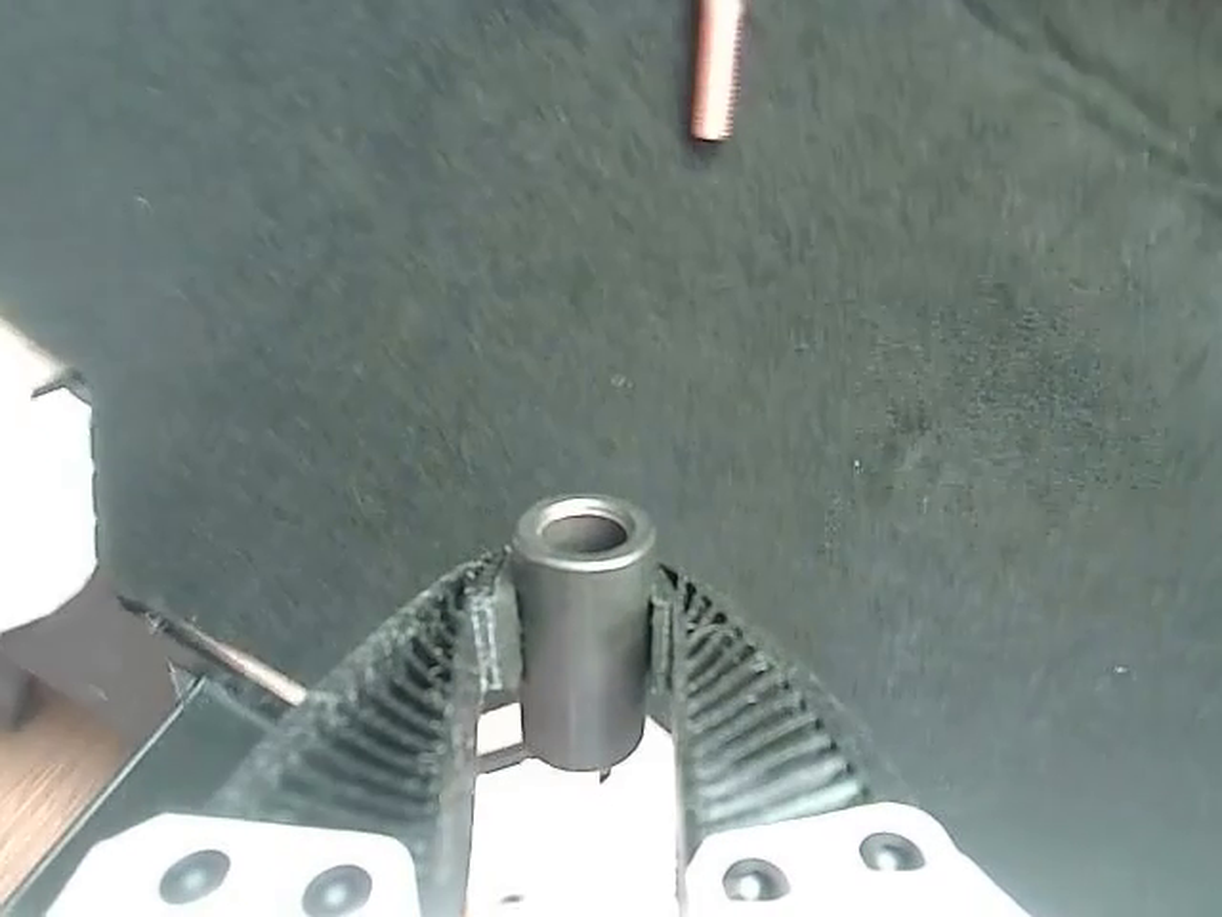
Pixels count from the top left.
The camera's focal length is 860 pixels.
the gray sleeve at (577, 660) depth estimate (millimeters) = 123
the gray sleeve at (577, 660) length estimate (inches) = 1.6
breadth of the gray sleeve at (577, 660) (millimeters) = 18
